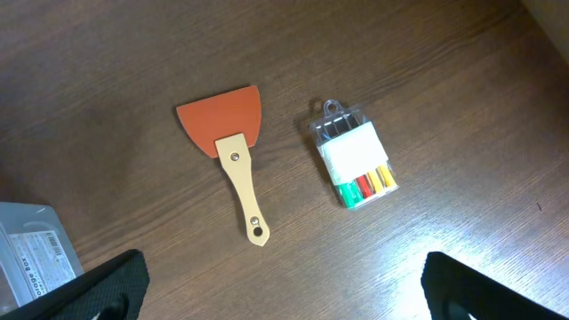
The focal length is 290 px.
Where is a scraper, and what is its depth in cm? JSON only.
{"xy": [220, 119], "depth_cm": 34.1}
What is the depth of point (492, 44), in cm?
39.1
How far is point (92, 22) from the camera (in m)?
0.366
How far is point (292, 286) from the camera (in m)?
0.331
